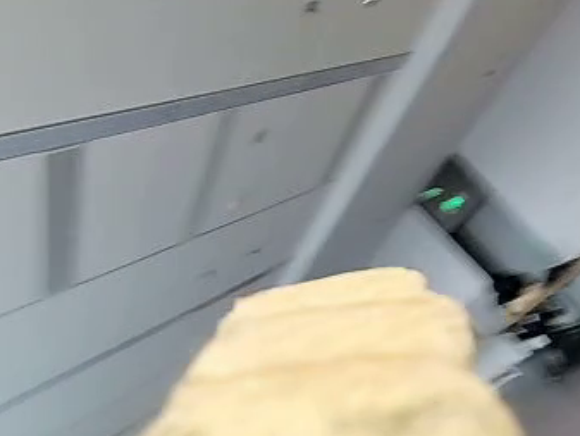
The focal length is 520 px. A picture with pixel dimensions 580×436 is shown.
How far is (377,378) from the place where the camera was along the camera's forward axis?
0.191ft

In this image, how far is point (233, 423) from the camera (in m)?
0.056

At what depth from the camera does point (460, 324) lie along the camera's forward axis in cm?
7.0

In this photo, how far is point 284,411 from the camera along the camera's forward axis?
0.186 ft
